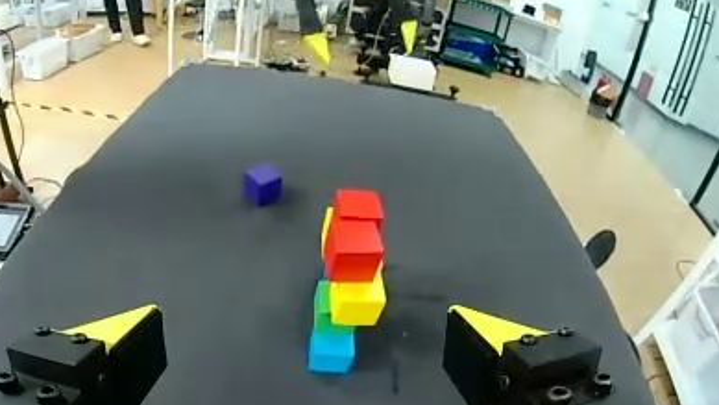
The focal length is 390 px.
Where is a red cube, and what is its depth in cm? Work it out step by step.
Pixel: (353, 254)
Endpoints: (353, 220), (353, 282)
Size in the image = 282 − 220 = 62 px
Real size ≈ 3.9 cm
Distance = focal length × real size ÷ size in the image = 390 × 3.9 ÷ 62 = 24.5 cm
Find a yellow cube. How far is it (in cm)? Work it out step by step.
Pixel: (357, 300)
Endpoints: (329, 305), (386, 296)
Size in the image = √((386 − 329)² + (305 − 296)²) = 58 px
Real size ≈ 3.7 cm
Distance = focal length × real size ÷ size in the image = 390 × 3.7 ÷ 58 = 24.9 cm
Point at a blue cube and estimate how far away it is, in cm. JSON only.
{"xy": [333, 350], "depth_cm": 26.7}
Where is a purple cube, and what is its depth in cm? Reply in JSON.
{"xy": [263, 180], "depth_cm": 42.5}
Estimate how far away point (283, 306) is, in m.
0.327
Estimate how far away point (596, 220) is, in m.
1.829
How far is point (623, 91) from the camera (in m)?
3.377
